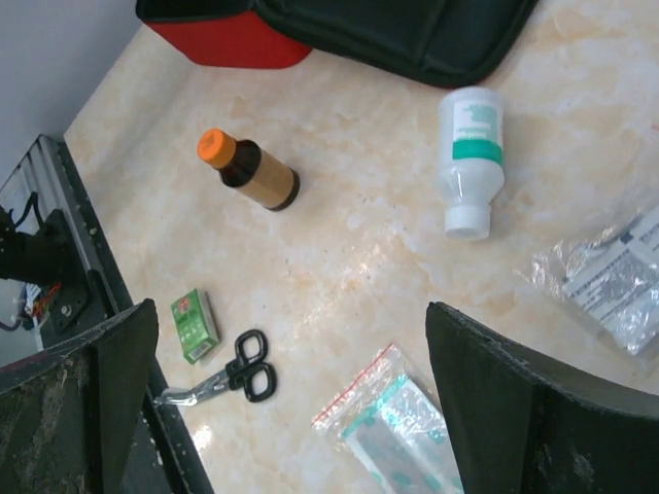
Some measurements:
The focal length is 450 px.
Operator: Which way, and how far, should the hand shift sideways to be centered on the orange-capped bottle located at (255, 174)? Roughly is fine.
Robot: Left 4 cm
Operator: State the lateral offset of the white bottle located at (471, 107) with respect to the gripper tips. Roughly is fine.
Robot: Right 12 cm
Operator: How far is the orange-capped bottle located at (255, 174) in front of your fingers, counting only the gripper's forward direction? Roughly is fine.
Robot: Approximately 21 cm
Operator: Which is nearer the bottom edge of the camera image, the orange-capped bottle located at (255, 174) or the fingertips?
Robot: The fingertips
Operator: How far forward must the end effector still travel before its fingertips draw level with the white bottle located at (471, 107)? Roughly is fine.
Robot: Approximately 19 cm
